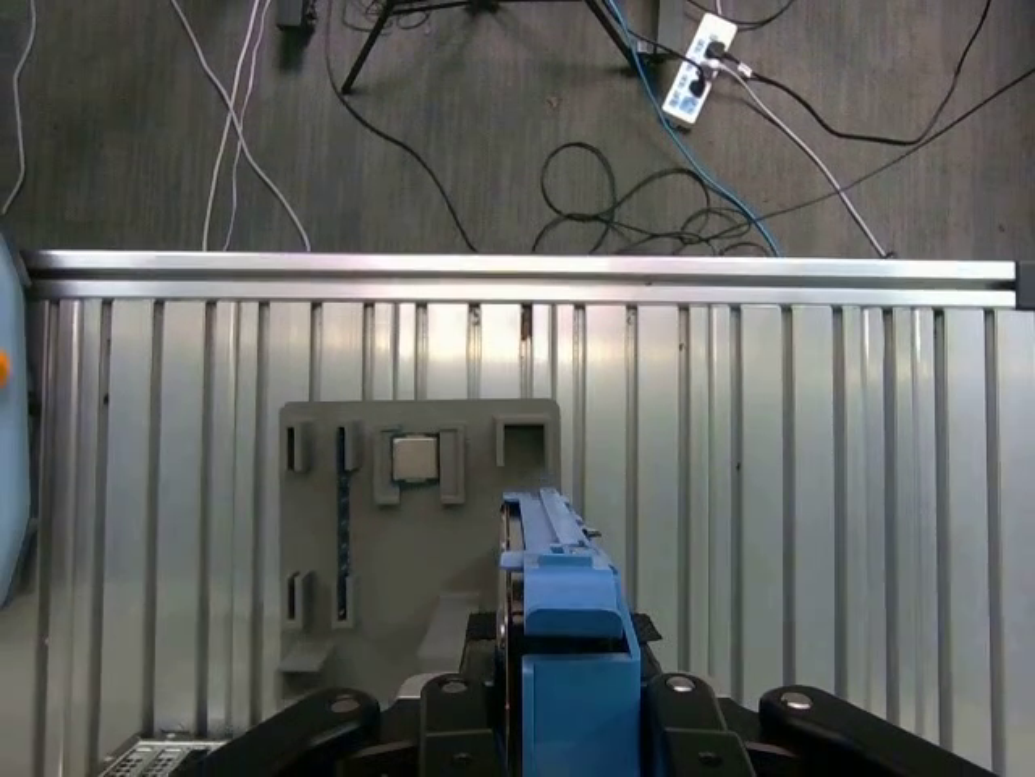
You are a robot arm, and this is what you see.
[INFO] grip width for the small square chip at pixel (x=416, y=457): 3.2 cm.
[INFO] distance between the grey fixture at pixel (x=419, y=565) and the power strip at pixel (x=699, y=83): 125.5 cm.
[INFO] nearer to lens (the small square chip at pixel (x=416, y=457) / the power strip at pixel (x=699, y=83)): The small square chip.
